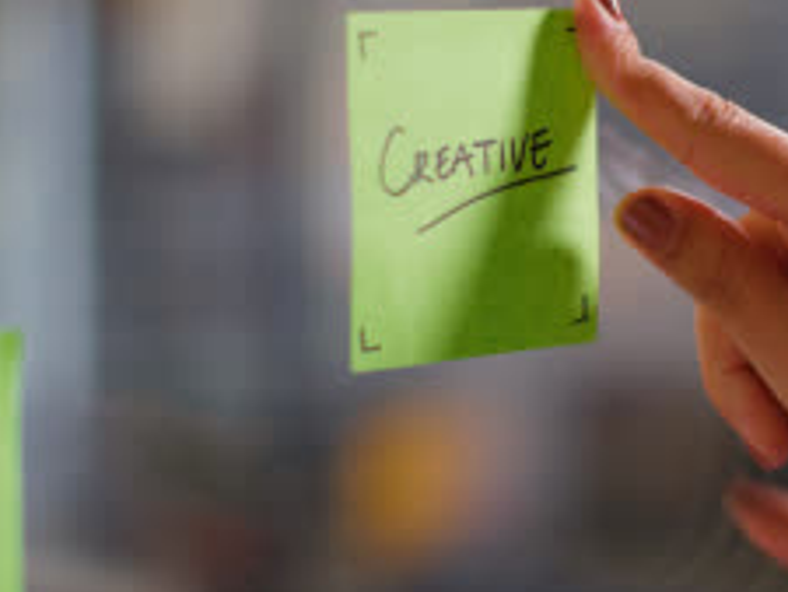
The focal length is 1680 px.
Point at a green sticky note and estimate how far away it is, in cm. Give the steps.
Position in the image: (471, 187)
Endpoints: (467, 355), (471, 12)
Size in pixels = √((471 - 467)² + (355 - 12)²) = 343 px
True size ≈ 7.2 cm
Depth = focal length · true size / size in pixels = 1680 · 7.2 / 343 = 35.3 cm
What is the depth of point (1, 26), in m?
0.32
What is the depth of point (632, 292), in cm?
38.8
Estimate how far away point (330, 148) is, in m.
0.35
